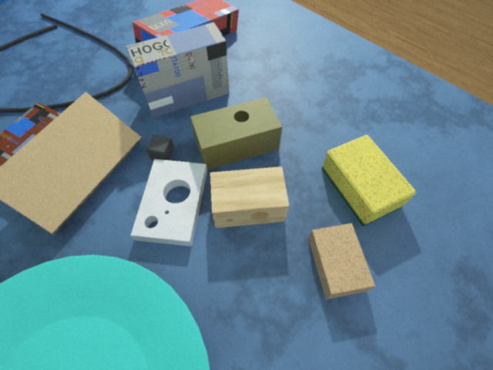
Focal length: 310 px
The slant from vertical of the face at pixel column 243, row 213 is 1°.
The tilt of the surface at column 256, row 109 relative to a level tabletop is 0°.
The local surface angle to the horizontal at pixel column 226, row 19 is 90°.
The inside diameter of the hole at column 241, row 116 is 1.9cm.
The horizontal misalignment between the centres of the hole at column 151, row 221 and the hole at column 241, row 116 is 16.3cm.
